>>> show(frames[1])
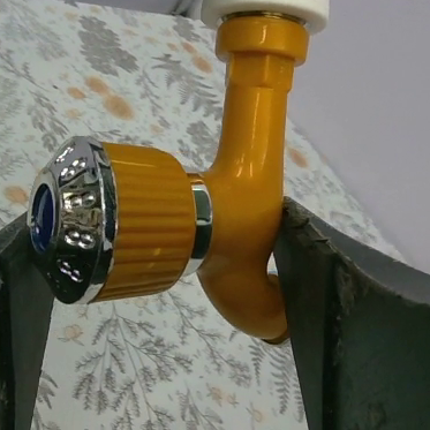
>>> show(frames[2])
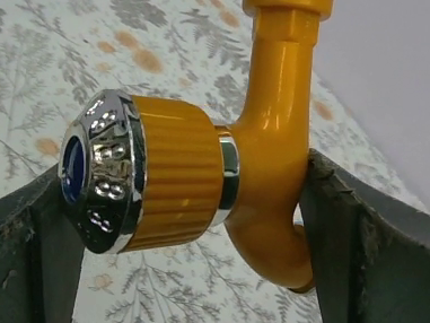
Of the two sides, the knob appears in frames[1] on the left.
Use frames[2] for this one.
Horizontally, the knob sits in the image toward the left.
